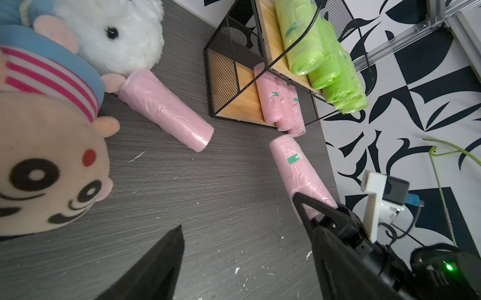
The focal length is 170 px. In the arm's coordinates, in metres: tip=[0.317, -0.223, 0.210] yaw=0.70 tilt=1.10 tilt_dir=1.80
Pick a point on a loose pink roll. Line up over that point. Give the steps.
Loose pink roll: at (166, 108)
Spot straight below the gripper: (149, 234)
Error right in the image ≈ -0.025 m, ignoring height (the point only appears right of the landing spot because of the viewpoint)
Error up in the image ≈ 0.155 m
Image right, in the arm's axes = (cos(yaw), sin(yaw)) = (cos(0.70), sin(0.70)) = (0.765, 0.644)
Image up, in the arm's axes = (-sin(yaw), cos(yaw)) = (-0.644, 0.765)
Move = error right × image right + error up × image up = -0.025 × (0.765, 0.644) + 0.155 × (-0.644, 0.765) = (-0.119, 0.102) m
New position = tip + move = (0.317, -0.223) + (-0.119, 0.102) = (0.198, -0.121) m
Distance to move = √((-0.119)² + 0.102²) = 0.157 m
Lined up before the move (within 0.02 m)? 0.157 ≥ 0.02, so no
